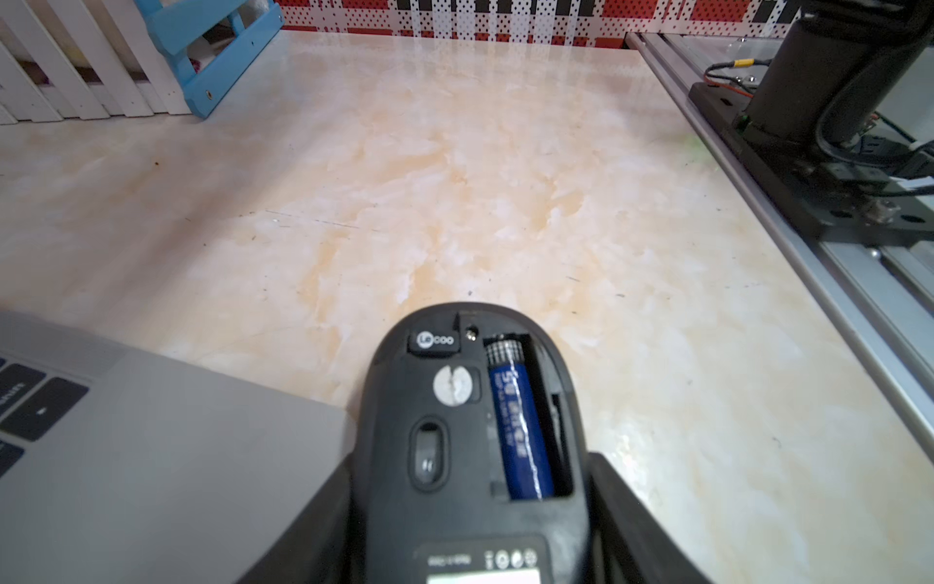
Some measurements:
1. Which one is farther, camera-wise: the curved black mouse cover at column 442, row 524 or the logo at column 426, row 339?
logo
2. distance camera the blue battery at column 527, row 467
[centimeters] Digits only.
7.7
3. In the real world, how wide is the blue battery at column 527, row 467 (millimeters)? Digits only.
10
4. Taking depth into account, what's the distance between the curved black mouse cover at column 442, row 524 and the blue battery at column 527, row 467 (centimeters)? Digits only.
2.2
